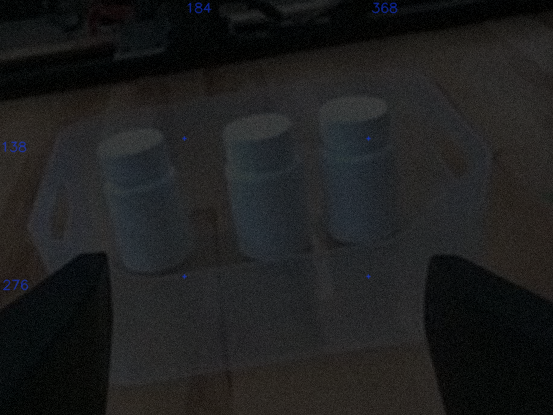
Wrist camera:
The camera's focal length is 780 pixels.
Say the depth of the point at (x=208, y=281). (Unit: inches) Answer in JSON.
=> {"estimate_in": 13.2}
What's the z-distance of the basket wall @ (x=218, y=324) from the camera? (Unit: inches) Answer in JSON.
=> {"estimate_in": 13.7}
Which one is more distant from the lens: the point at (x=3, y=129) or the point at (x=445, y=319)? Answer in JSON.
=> {"estimate": "point at (x=3, y=129)"}
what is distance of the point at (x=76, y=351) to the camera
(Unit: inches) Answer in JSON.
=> {"estimate_in": 3.3}
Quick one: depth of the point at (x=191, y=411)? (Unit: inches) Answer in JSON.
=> {"estimate_in": 13.7}
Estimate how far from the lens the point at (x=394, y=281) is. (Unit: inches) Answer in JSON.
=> {"estimate_in": 13.9}
